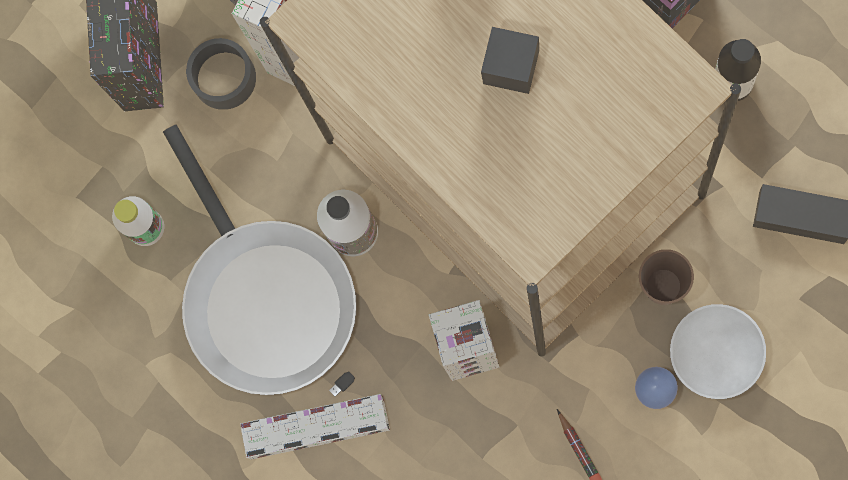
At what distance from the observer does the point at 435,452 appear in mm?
2661

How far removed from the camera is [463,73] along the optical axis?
214.2 centimetres

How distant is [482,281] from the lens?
8.812ft

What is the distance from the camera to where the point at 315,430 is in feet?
8.661

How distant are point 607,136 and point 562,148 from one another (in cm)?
5.0

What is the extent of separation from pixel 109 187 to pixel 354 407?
47.8cm

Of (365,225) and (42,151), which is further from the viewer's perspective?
(42,151)

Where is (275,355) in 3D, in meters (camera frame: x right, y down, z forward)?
(-0.205, 0.160, 2.697)

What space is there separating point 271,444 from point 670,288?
58.4 cm

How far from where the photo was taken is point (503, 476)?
2.649 meters

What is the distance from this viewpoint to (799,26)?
2.725 metres

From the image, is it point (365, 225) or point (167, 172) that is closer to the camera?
point (365, 225)

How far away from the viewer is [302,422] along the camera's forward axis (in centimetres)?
264.3

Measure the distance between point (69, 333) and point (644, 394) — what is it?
803 millimetres

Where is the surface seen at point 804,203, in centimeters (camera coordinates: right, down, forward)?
(51.3, -4.9, 263.3)

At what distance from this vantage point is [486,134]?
83.78 inches
